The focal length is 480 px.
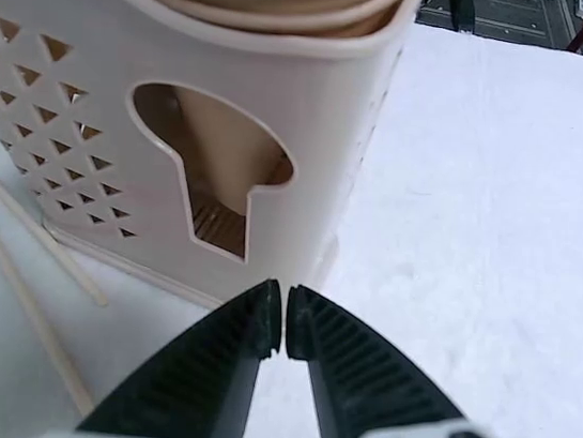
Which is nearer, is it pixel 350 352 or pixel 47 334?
pixel 350 352

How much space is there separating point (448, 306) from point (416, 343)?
0.028 metres

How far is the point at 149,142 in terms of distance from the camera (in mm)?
148

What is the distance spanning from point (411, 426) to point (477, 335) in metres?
0.167

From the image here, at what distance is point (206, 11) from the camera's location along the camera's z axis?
0.099m

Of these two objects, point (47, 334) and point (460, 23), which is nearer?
point (47, 334)

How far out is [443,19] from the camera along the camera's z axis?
160.0cm

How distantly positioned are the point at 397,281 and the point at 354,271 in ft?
0.074

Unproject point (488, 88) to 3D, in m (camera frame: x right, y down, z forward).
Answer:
(0.139, -0.092, 0.337)

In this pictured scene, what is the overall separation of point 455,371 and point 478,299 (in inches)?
1.66

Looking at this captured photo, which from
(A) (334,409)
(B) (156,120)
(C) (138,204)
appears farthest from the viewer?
(C) (138,204)

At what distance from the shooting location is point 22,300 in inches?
8.82

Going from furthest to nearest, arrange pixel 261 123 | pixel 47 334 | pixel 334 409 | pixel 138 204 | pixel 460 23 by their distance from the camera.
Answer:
1. pixel 460 23
2. pixel 47 334
3. pixel 138 204
4. pixel 261 123
5. pixel 334 409

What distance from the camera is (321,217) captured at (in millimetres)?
155

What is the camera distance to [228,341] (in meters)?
0.111

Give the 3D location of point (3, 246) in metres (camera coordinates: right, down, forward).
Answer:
(-0.138, 0.013, 0.239)

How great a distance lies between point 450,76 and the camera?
341mm

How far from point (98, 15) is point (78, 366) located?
151 millimetres

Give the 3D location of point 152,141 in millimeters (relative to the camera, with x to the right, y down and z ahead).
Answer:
(-41, -23, 146)

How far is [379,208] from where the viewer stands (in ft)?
0.886

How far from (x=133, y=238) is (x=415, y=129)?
7.45 inches

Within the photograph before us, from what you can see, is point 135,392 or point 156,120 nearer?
point 135,392

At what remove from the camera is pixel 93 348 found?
0.700 ft
